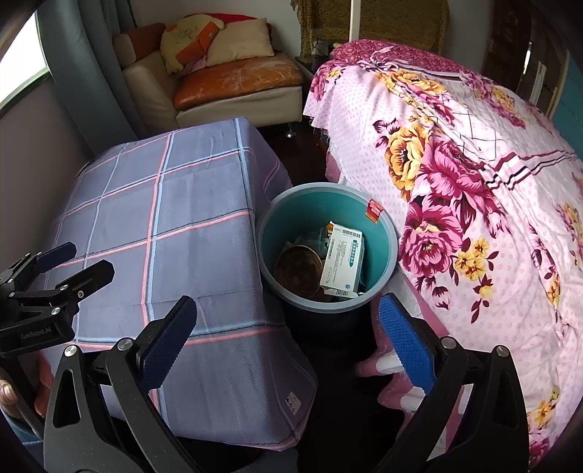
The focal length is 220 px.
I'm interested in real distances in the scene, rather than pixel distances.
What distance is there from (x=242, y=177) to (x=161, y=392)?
0.339 meters

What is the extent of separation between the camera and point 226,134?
0.435 m

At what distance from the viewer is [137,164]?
41.7 centimetres

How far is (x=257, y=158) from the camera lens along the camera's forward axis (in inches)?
18.76

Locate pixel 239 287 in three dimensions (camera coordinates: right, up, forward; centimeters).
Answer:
(-5.7, -6.3, 25.9)

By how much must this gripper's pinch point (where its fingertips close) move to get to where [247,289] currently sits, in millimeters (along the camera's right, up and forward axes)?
(-49, -28, 128)

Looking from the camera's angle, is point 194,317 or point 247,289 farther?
point 247,289

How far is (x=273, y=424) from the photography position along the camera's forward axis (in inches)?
7.00

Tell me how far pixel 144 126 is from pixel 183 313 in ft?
3.799

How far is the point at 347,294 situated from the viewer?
1.188 feet

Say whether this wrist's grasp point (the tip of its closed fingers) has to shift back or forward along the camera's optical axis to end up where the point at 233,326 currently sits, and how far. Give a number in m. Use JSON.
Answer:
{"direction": "forward", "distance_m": 0.105}

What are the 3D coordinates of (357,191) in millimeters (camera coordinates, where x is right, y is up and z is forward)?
(129, 80, 397)

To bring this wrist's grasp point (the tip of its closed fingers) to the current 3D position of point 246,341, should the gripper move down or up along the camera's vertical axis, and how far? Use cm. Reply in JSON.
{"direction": "down", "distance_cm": 8.2}

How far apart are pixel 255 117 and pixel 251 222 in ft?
2.957

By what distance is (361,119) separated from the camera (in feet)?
1.264

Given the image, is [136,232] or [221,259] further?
[136,232]

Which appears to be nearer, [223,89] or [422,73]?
[422,73]

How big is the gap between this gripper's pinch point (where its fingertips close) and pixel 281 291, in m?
0.184

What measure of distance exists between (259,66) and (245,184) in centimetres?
100.0

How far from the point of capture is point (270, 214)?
0.387 meters

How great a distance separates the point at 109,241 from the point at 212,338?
26.7cm

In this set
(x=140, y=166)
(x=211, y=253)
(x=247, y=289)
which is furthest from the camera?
(x=140, y=166)

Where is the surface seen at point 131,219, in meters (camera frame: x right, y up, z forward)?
(-0.279, 0.027, 0.329)

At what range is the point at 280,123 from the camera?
1.078 metres

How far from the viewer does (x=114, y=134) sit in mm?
674

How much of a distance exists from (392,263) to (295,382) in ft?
0.813

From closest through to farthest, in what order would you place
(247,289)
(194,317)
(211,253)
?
(194,317)
(247,289)
(211,253)
